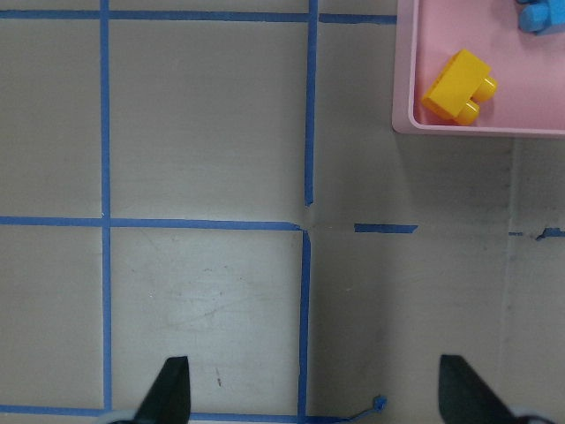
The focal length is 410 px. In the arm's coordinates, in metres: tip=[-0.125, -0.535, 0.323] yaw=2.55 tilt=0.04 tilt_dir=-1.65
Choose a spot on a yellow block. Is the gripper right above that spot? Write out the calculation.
Yellow block: pixel (457, 86)
Spot straight below the gripper: (300, 241)
Gap right in the image ≈ 0.168 m
Gap up in the image ≈ 0.172 m
Image right, in the arm's axes = (cos(yaw), sin(yaw)) = (cos(2.55), sin(2.55)) = (-0.830, 0.558)
Image up, in the arm's axes = (-sin(yaw), cos(yaw)) = (-0.558, -0.830)
Move = gap right × image right + gap up × image up = 0.168 × (-0.830, 0.558) + 0.172 × (-0.558, -0.830) = (-0.235, -0.049) m
Target = tip + move = (-0.125, -0.535) + (-0.235, -0.049) = (-0.360, -0.584) m
Distance to move = √((-0.235)² + (-0.049)²) = 0.240 m
Lined up (within 0.02 m)? 0.240 ≥ 0.02, so no
